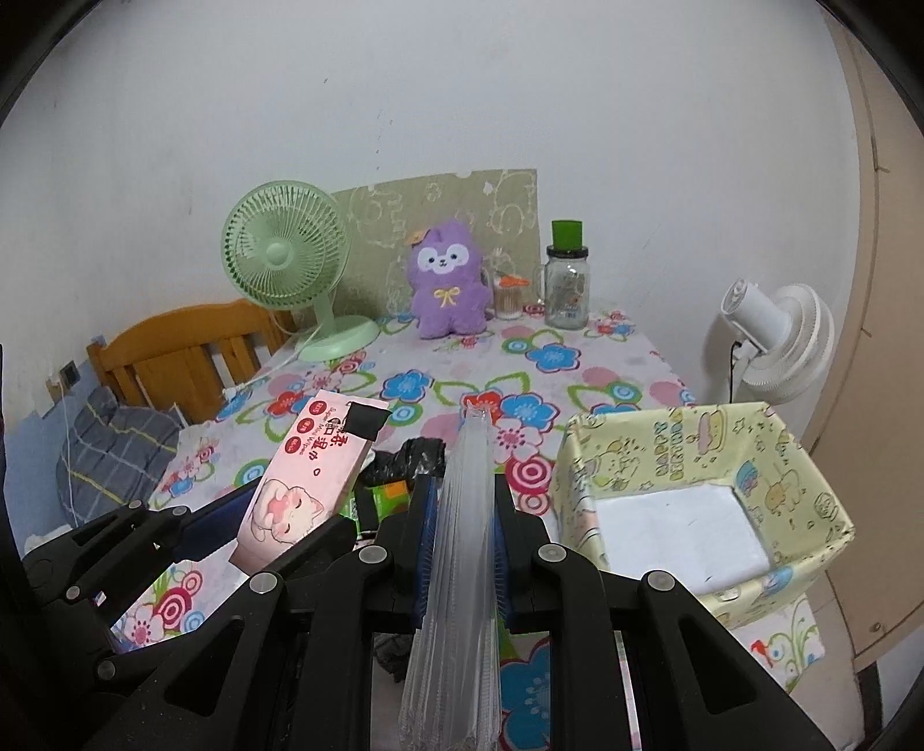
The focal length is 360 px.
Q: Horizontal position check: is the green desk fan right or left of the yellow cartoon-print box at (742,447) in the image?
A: left
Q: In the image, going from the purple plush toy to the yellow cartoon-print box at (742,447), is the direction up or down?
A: down
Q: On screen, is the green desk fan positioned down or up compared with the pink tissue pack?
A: up
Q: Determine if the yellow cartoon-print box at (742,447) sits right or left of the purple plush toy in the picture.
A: right
